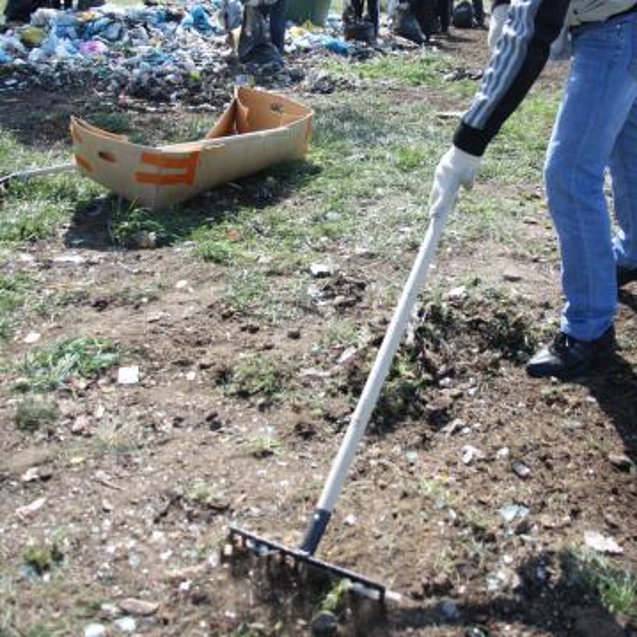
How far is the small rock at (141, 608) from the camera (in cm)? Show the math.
Endpoints: (119, 605), (157, 610)
Physical size ≈ 9.7 cm
Apparent size = √((157 - 119)² + (610 - 605)²) = 38 px
Focal length ≈ 810 px
Depth = focal length × physical size / apparent size = 810 × 9.7 / 38 = 206.8 cm
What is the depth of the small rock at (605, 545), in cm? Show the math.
Endpoints: (583, 537), (623, 551)
Physical size ≈ 12.0 cm
Apparent size = √((623 - 583)² + (551 - 537)²) = 42 px
Depth = focal length × physical size / apparent size = 810 × 12.0 / 42 = 231.4 cm
